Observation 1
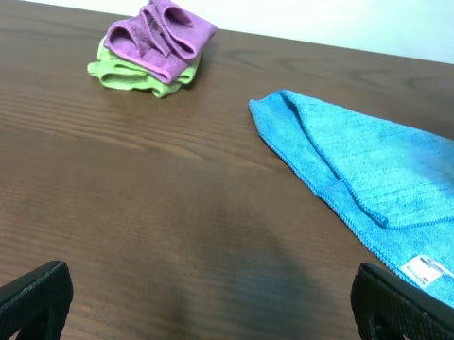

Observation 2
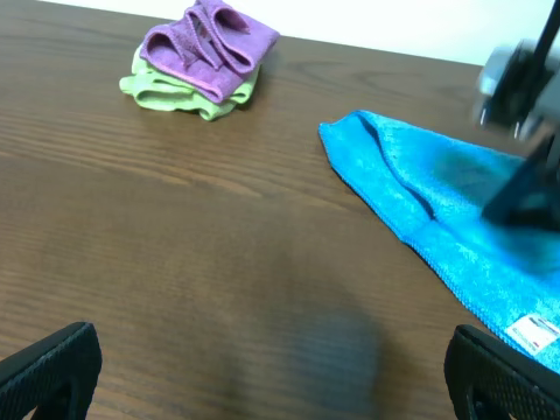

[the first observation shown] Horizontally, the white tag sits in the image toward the right.
